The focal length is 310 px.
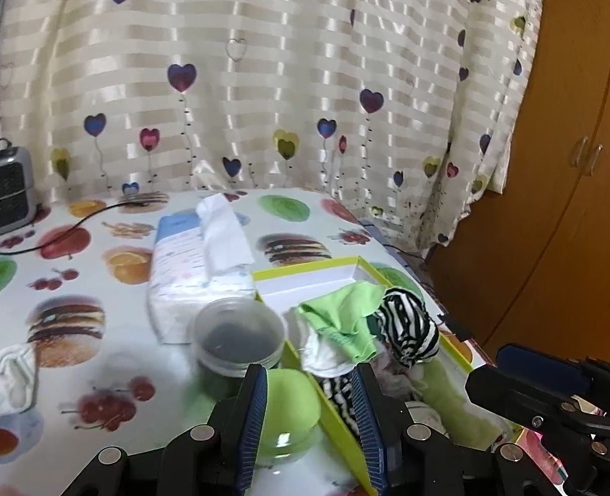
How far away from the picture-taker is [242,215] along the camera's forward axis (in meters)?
0.499

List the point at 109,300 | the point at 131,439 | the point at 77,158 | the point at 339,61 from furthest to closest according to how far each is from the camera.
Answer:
the point at 339,61 → the point at 77,158 → the point at 109,300 → the point at 131,439

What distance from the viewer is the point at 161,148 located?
0.586 m

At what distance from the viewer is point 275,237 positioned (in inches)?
18.07

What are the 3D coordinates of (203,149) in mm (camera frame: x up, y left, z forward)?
(223, 223, 650)

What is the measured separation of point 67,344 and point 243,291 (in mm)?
183

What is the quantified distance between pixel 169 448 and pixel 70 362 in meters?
0.233

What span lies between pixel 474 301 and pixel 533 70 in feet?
2.744

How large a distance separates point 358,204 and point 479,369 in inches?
32.08

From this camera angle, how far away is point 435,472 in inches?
2.13

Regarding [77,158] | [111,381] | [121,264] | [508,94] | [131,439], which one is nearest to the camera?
[131,439]

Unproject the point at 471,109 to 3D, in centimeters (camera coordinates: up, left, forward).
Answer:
(43.0, -48.8, 78.2)

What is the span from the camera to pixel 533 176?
0.766 m

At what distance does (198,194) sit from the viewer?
0.540m

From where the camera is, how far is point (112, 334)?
0.249 metres

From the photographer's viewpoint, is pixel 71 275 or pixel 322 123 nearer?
pixel 71 275

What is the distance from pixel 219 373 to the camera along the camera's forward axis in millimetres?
192

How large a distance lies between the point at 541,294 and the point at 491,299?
195 millimetres

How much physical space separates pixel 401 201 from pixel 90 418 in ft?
2.998

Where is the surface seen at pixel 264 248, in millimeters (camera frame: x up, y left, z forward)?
(0, 56, 430)

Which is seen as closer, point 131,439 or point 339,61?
point 131,439

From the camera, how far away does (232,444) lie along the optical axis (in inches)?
2.72

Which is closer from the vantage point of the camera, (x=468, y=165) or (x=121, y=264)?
(x=121, y=264)
